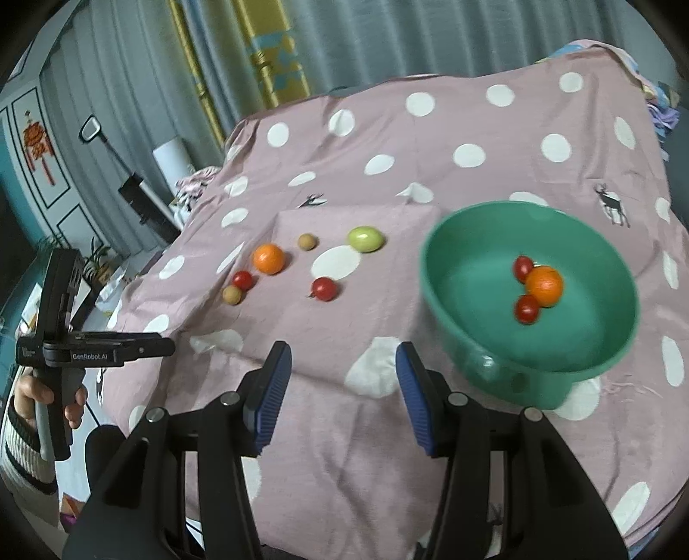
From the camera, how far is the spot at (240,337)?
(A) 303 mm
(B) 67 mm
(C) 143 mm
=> A
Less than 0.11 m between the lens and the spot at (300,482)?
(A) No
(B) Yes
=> A
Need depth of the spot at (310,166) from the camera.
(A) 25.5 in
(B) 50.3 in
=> A
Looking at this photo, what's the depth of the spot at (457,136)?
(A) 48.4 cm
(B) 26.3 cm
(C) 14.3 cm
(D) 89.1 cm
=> A
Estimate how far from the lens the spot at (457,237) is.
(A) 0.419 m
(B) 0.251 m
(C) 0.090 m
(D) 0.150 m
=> B
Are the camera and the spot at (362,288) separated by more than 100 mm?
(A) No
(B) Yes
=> B
